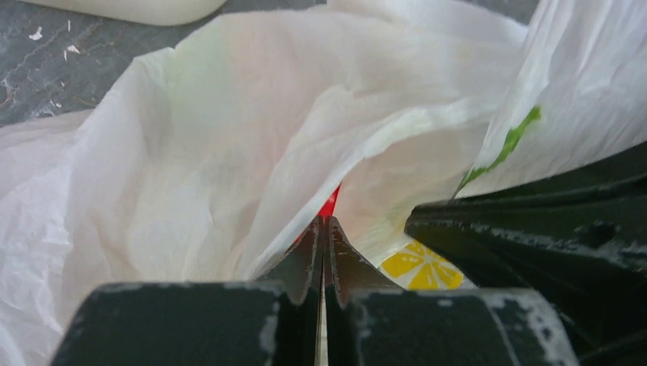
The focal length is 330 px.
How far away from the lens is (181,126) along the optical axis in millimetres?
185

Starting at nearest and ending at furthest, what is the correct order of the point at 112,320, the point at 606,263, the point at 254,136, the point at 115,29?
1. the point at 112,320
2. the point at 606,263
3. the point at 254,136
4. the point at 115,29

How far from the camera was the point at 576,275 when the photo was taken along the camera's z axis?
0.098m

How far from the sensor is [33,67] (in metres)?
0.234

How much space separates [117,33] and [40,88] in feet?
0.218

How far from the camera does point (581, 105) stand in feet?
0.359

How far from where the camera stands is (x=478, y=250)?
0.128 metres

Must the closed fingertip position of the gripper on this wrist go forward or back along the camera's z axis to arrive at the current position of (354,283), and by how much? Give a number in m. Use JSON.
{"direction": "back", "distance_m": 0.071}

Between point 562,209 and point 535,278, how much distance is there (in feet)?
0.091

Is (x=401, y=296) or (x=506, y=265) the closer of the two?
(x=401, y=296)

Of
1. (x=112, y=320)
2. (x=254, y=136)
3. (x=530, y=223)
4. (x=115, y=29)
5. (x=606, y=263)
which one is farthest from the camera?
(x=115, y=29)

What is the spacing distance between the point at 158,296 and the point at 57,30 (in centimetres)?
29.8

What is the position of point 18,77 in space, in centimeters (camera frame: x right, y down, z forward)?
(-22.0, -7.6, 23.3)

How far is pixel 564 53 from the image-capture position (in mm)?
103

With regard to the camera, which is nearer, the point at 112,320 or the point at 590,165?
the point at 112,320

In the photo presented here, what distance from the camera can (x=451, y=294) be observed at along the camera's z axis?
33mm

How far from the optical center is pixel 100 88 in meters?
0.240

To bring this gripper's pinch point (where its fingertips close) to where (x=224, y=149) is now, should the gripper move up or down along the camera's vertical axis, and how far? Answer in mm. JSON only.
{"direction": "up", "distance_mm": 38}

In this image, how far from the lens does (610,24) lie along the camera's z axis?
0.098 metres

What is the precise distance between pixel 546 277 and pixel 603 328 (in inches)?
0.75

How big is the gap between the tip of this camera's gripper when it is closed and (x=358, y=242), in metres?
0.034

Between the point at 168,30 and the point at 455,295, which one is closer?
the point at 455,295

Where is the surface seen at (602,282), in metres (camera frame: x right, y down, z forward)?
(0.077, 0.028, 0.092)

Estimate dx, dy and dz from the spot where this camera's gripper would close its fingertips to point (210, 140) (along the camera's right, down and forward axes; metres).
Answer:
(-0.065, -0.043, 0.038)

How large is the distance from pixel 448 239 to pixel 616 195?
59 mm

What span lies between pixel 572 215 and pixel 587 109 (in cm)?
3.9

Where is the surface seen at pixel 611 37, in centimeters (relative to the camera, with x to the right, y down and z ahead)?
(8.5, -4.4, 9.9)
